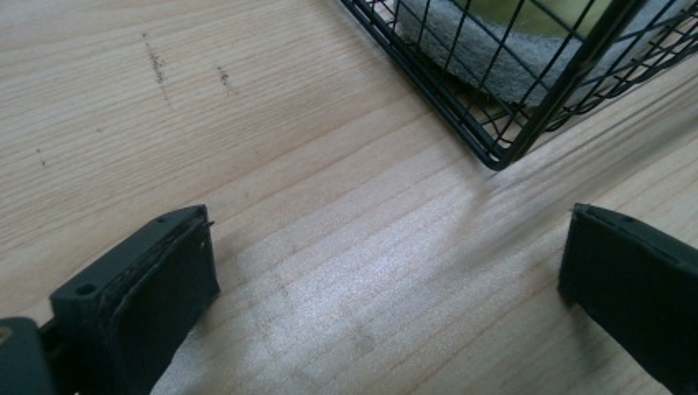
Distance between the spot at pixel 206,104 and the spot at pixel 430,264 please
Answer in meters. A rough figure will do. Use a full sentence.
The spot at pixel 206,104 and the spot at pixel 430,264 sit about 0.09m from each other.
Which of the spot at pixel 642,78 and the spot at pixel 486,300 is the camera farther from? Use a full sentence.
Between the spot at pixel 486,300 and the spot at pixel 642,78, the one that lies farther from the camera is the spot at pixel 642,78.
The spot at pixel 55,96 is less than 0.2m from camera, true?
Yes.
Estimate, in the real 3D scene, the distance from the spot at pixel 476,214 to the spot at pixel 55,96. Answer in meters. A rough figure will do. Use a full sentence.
The estimated distance from the spot at pixel 55,96 to the spot at pixel 476,214 is 0.15m.
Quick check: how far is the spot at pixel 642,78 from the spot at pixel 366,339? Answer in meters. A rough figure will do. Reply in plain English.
Straight-line distance, the spot at pixel 642,78 to the spot at pixel 366,339: 0.13m.
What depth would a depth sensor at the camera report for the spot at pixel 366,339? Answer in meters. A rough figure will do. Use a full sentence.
The distance from the camera to the spot at pixel 366,339 is 0.09m.
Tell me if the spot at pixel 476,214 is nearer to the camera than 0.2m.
Yes.
